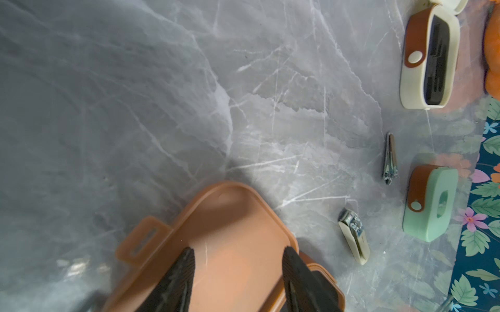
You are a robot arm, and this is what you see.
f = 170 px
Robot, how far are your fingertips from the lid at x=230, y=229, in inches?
1.0 in from the fingertips.

